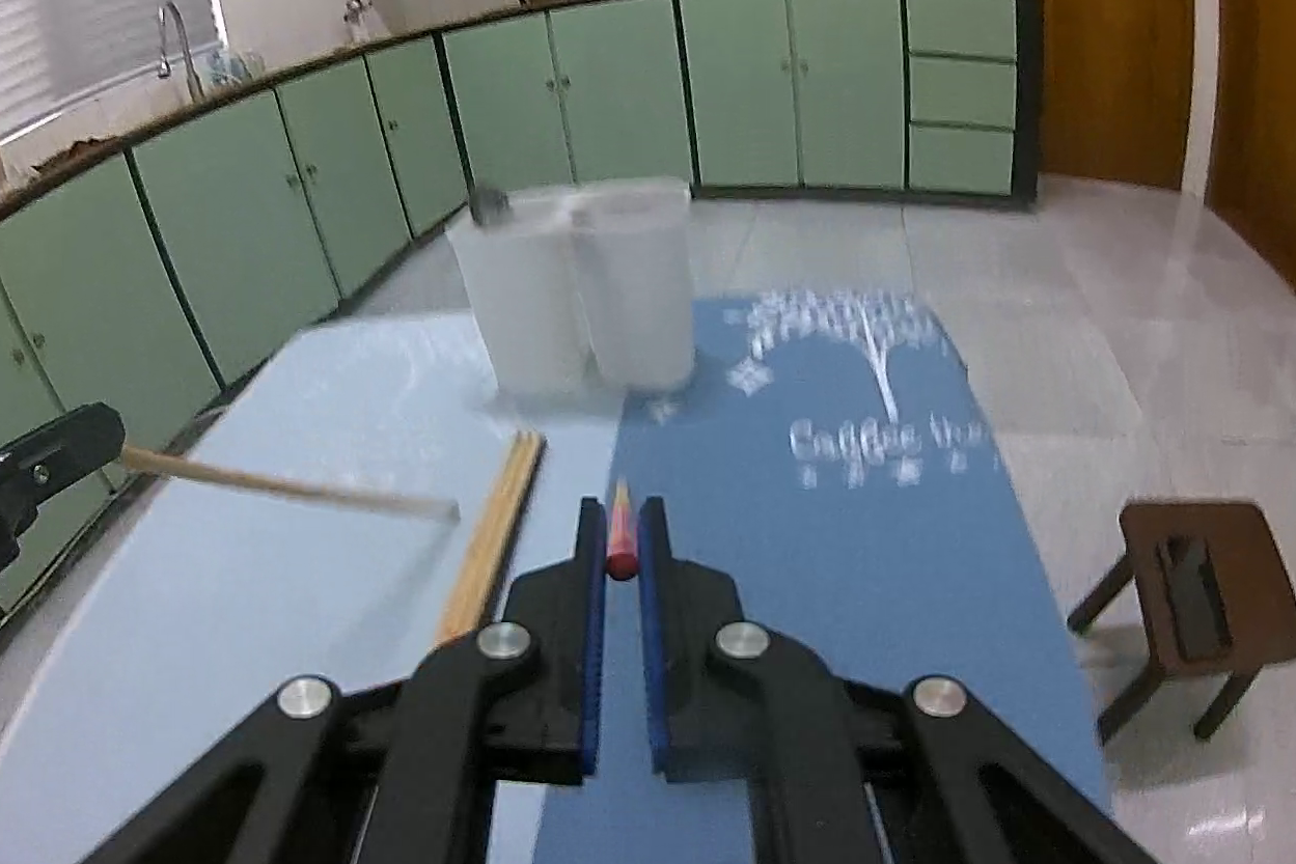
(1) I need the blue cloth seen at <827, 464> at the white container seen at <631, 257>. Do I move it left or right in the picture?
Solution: left
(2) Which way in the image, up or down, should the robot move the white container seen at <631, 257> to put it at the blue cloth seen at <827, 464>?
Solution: down
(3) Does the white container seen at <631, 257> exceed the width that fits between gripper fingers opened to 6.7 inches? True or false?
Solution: false
